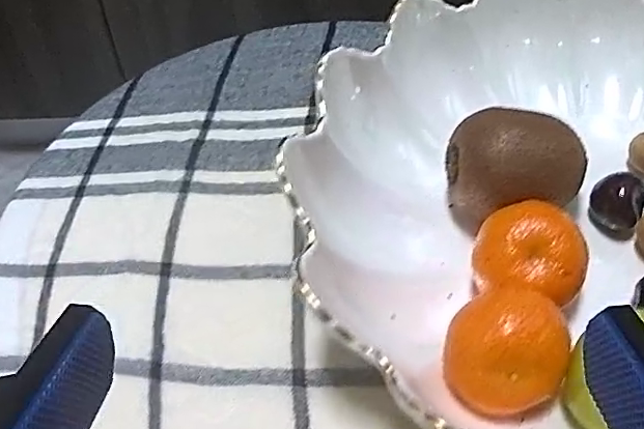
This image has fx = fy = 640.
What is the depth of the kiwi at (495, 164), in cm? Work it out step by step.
Physical span ≈ 6.2 cm
Opposite edges: (446, 178), (580, 141)
Span in pixels = sqrt((580 - 446)^2 + (178 - 141)^2) = 139 px
Distance from the camera = focal length * physical span / span in pixels = 640 * 6.2 / 139 = 28.5 cm
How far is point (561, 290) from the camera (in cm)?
23.0
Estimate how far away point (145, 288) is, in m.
0.283
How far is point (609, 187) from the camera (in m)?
0.276
